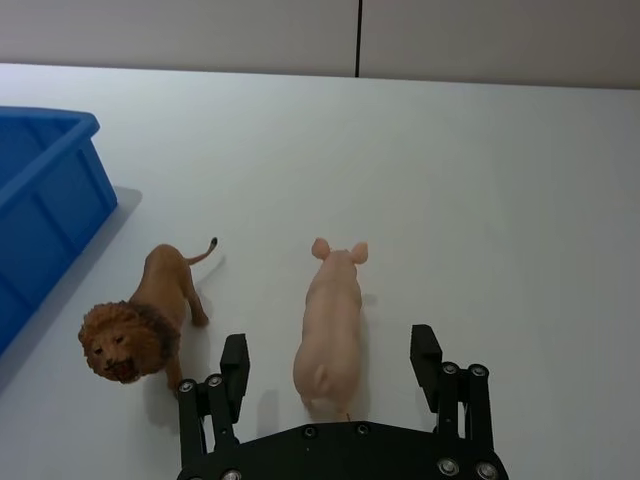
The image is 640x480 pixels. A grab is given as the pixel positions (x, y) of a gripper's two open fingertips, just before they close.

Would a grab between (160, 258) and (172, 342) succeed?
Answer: No

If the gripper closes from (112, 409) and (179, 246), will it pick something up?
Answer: Yes

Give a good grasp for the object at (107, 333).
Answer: [[116, 410], [187, 246]]

